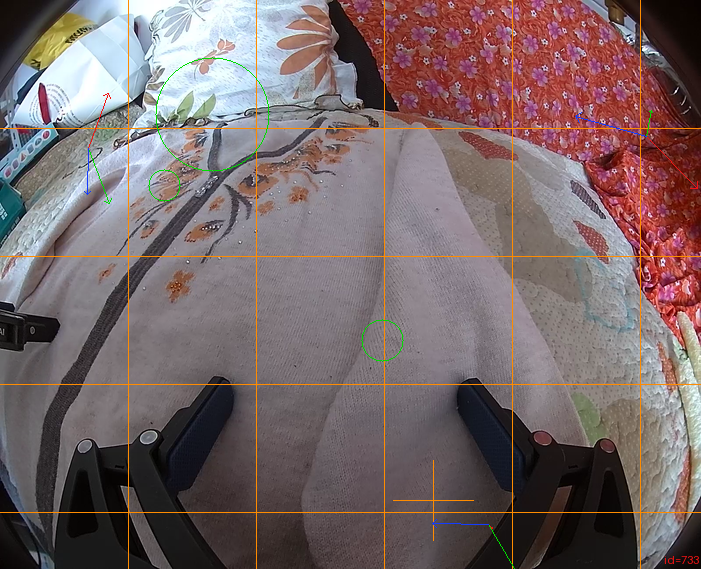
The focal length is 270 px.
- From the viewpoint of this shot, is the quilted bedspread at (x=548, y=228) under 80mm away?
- Nope
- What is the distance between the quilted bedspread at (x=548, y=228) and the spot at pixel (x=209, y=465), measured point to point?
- 298mm
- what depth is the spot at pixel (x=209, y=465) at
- 81mm
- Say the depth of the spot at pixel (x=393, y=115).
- 318mm
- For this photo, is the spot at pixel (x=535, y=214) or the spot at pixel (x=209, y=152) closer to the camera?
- The spot at pixel (x=535, y=214)
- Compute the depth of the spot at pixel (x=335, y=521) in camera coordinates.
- 68mm
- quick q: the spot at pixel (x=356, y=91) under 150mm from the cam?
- Nope
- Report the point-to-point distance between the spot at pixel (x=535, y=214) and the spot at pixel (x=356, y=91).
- 351mm
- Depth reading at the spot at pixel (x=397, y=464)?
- 80mm
